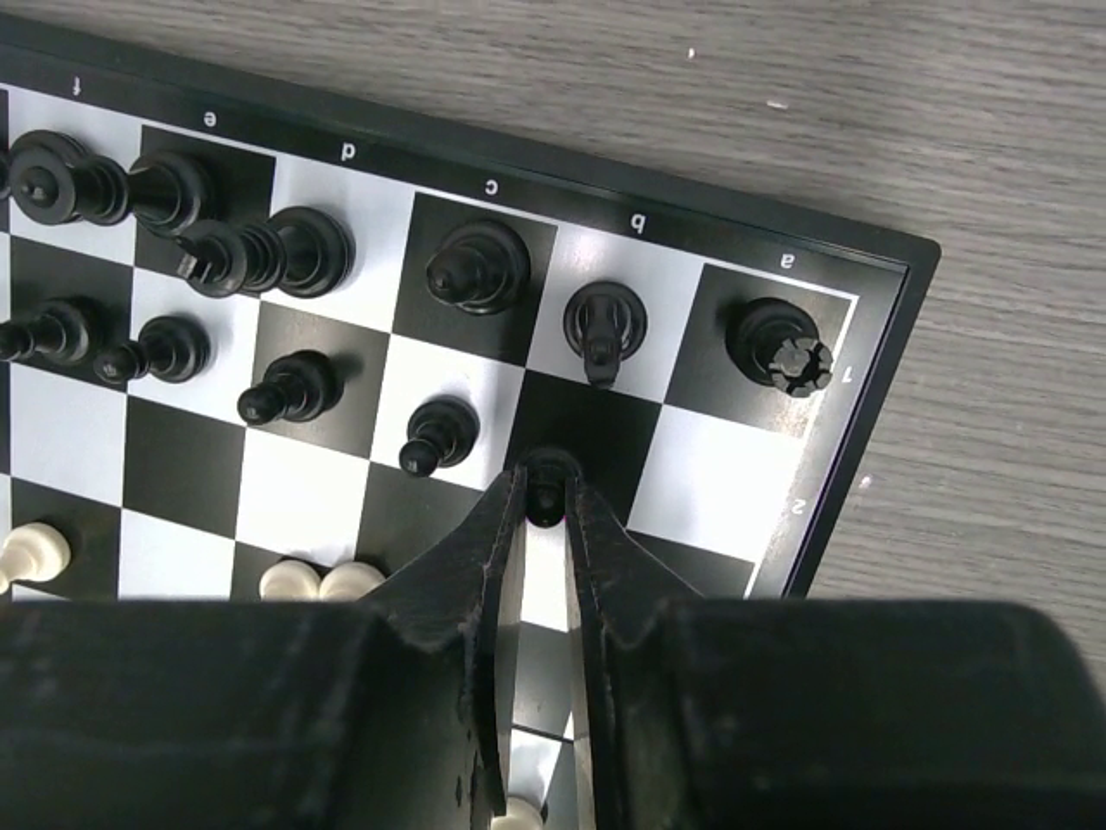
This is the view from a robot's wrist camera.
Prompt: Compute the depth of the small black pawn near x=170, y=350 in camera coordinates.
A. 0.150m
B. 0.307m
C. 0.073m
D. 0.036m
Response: A.

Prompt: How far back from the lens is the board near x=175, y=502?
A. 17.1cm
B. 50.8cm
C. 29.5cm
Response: A.

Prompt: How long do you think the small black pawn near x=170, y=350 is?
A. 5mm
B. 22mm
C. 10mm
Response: B.

